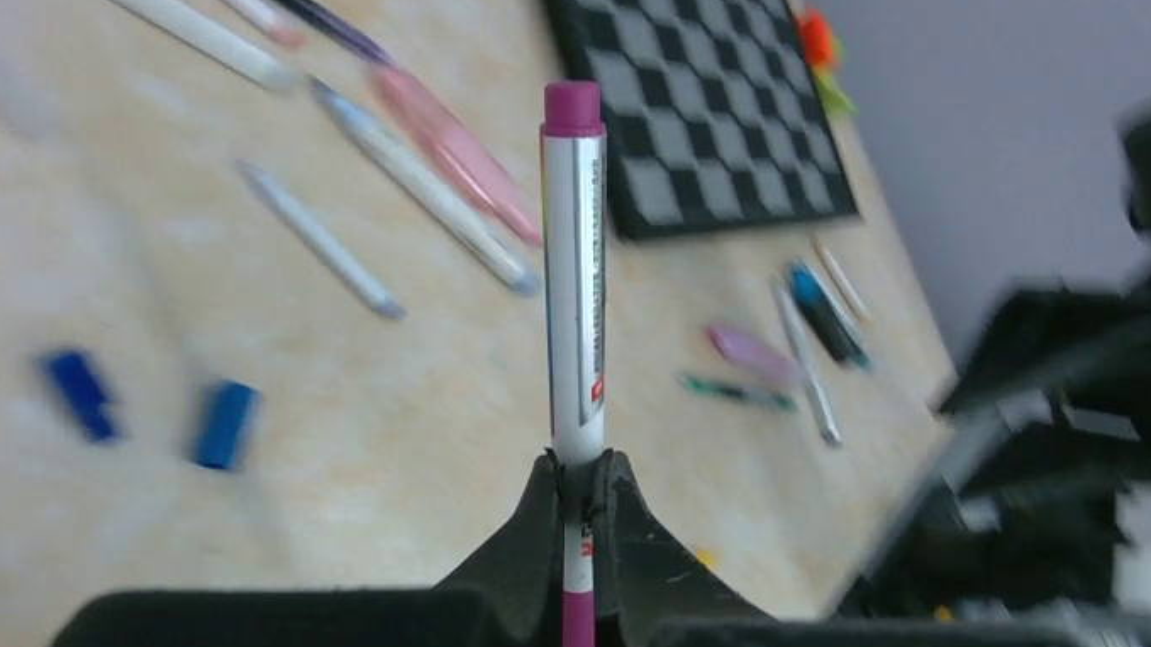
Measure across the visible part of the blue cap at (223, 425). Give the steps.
True span ≈ 3.2 cm
Opposite edges: (211, 467), (237, 383)
Span in the image = √((237 − 211)² + (467 − 383)²) = 88 px
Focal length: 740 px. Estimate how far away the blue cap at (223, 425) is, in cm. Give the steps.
Distance = focal length × true span ÷ span in the image = 740 × 3.2 ÷ 88 = 26.9 cm
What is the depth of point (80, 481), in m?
0.241
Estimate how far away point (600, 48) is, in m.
0.456
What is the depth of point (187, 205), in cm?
28.5
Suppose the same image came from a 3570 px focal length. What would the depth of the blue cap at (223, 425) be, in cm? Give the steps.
Distance = focal length × true span ÷ span in the image = 3570 × 3.2 ÷ 88 = 129.8 cm
